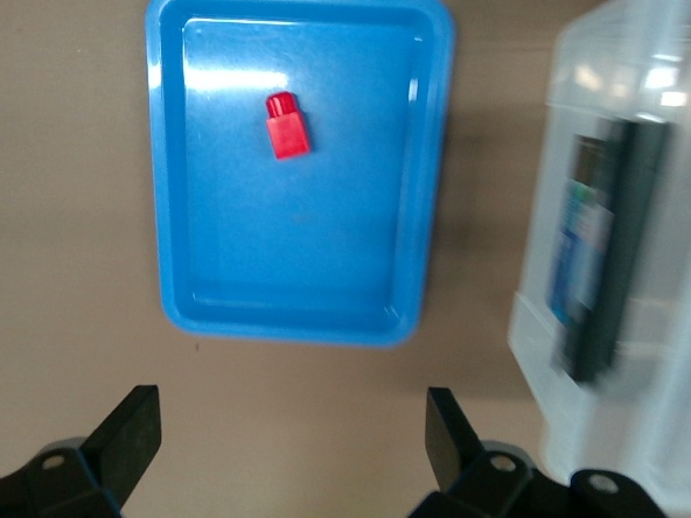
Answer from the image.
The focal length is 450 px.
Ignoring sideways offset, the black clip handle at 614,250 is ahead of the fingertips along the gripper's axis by 11.5 cm.
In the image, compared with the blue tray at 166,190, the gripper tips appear lower.
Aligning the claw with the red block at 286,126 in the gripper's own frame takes 2.1 cm to the left and 14.5 cm up.
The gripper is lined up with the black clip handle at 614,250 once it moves 18.9 cm to the right and 4.8 cm up.
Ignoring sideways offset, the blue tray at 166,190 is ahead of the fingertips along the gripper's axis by 27.9 cm.
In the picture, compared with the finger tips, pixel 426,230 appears higher.
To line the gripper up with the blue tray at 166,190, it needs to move 13.9 cm to the left.
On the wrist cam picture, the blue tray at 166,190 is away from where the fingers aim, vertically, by 8.8 cm up.
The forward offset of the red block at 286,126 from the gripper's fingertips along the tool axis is 25.7 cm.
